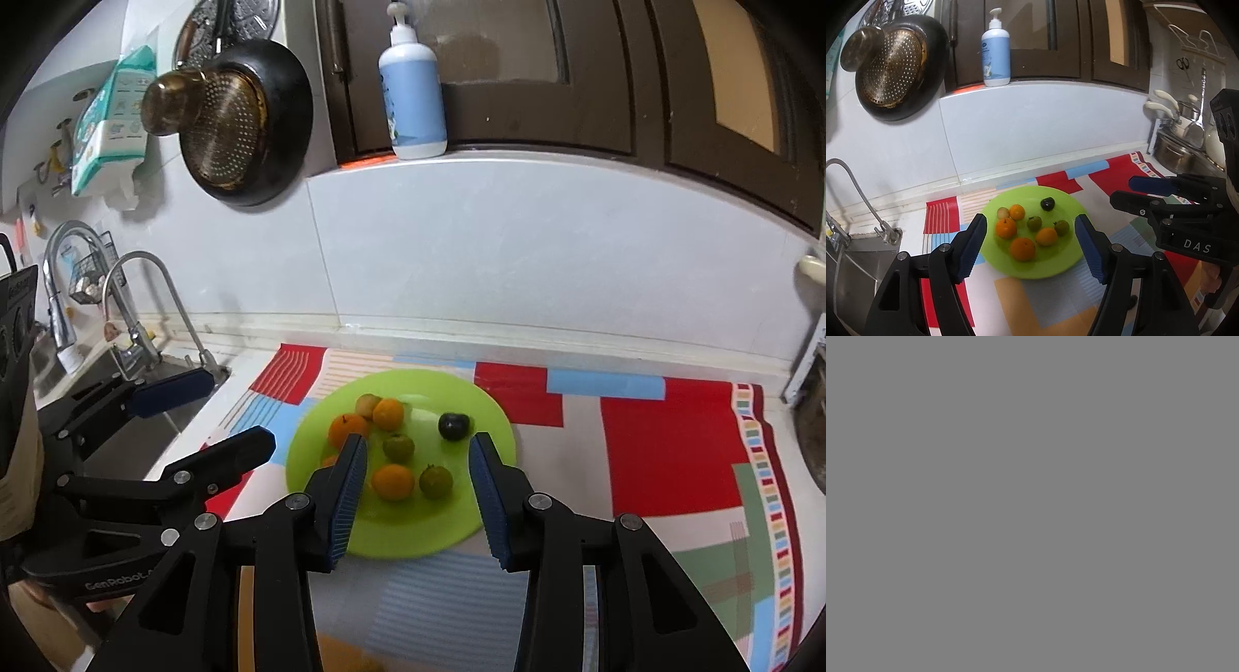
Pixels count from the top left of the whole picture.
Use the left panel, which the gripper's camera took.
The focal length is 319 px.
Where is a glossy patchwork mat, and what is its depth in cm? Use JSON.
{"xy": [667, 445], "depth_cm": 25.2}
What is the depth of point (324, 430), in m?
0.32
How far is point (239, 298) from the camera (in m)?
0.46
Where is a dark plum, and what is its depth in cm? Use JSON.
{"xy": [453, 425], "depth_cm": 29.2}
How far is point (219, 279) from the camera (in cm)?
44.3
